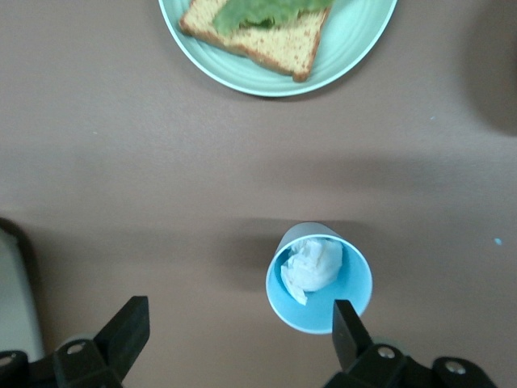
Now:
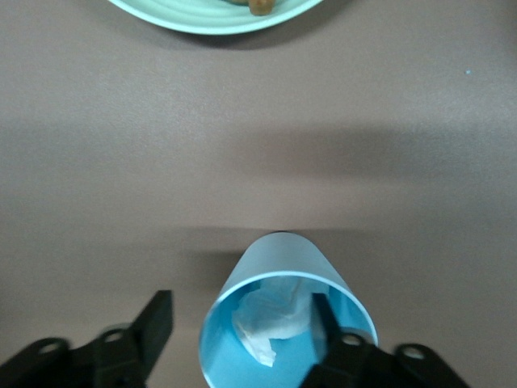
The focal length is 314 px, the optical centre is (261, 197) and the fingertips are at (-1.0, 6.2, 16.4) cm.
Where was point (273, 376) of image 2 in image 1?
[306, 310]
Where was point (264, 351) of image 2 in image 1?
[300, 295]
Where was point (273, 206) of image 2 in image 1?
[303, 204]
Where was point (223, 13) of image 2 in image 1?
[275, 80]
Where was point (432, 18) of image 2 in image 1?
[408, 83]
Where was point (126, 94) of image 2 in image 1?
[208, 129]
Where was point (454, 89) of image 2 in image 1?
[423, 128]
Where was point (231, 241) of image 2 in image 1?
[273, 227]
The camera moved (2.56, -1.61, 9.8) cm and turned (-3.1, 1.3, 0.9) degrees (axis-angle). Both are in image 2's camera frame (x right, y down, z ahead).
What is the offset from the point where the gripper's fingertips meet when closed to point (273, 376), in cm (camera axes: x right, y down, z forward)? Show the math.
Match in image 1: (306, 310)
Lens distortion: small
Corrected for the turn = (306, 310) rotated by (3.1, -1.3, -0.9) degrees = (300, 290)
Disparity in y = 290 − 376 = -86 px
Pixels from centre = 290 − 197 = 93 px
Depth = (focal length × move down − pixels from centre × move ahead) / disparity = (314 × (-1.61) − 93 × 9.8) / (-86) = (-505.54 − 911.4) / (-86) = -1416.94 / (-86) = 16.5 cm
Right of the camera = (x − centre x) × depth / focal length = (273 − 261) × 16.5 / 314 = 0.6 cm
Down from the camera = (y − centre y) × depth / focal length = (376 − 197) × 16.5 / 314 = 9.4 cm
Offset = (right, down, depth) − fingertips = (0.6, 9.4, 16.5) − (-1.0, 6.2, 16.4) = (1.6, 3.2, 0.1) cm
If I closed now, would that point be between the fingertips? no
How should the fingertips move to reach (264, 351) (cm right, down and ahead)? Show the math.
Match in image 1: (300, 295)
Lens distortion: small
Corrected for the turn = (300, 295) rotated by (3.1, -1.3, -0.9) degrees = (294, 276)
Disparity in y = 276 − 351 = -75 px
Pixels from centre = 276 − 197 = 79 px
Depth = (focal length × move down − pixels from centre × move ahead) / disparity = (314 × (-1.61) − 79 × 9.8) / (-75) = (-505.54 − 774.2) / (-75) = -1279.74 / (-75) = 17.1 cm
Right of the camera = (x − centre x) × depth / focal length = (264 − 261) × 17.1 / 314 = 0.2 cm
Down from the camera = (y − centre y) × depth / focal length = (351 − 197) × 17.1 / 314 = 8.4 cm
Offset = (right, down, depth) − fingertips = (0.2, 8.4, 17.1) − (-1.0, 6.2, 16.4) = (1.2, 2.2, 0.7) cm
If I closed now, would that point be between the fingertips? no
